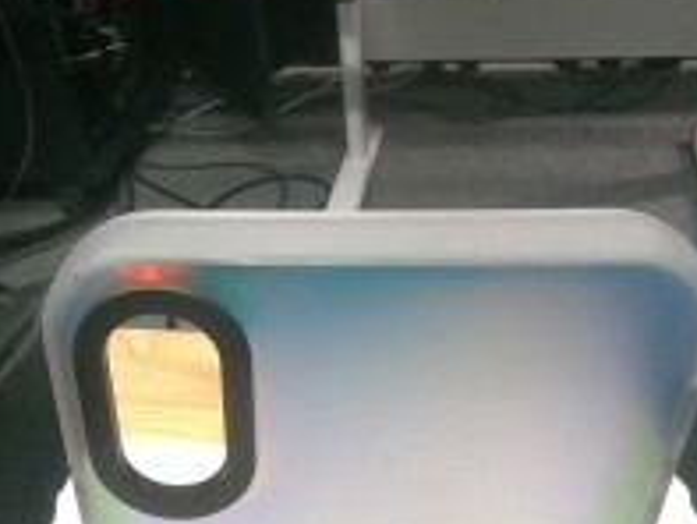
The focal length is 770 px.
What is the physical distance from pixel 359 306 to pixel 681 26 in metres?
1.63

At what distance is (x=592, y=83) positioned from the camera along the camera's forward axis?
2.00 metres

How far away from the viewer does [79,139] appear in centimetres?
158.6

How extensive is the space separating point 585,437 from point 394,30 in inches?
62.50

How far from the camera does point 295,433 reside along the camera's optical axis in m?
0.08

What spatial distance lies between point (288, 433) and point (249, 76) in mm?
1660

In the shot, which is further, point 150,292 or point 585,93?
point 585,93

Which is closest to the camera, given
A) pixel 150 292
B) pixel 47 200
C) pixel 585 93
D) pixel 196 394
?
pixel 150 292

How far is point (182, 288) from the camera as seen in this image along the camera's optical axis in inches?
2.77

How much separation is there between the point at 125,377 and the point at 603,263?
0.39m

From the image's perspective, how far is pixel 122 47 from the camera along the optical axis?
1768mm

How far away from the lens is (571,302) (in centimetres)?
7.4

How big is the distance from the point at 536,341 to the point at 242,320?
1.11 inches

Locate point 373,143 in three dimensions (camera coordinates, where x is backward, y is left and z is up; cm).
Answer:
(-180.4, -5.3, 27.4)

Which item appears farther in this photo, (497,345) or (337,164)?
(337,164)

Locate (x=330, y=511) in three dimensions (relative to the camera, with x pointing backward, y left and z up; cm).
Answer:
(-8.3, 0.2, -2.7)

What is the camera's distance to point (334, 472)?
0.08m

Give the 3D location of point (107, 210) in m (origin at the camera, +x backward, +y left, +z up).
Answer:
(-1.691, 0.542, 0.115)

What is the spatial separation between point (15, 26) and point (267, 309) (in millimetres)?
1455

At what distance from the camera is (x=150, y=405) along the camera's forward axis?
0.41 meters

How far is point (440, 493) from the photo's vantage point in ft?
0.27

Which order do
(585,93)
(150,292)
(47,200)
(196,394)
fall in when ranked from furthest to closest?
(585,93)
(47,200)
(196,394)
(150,292)

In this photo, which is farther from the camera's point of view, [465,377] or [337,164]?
[337,164]
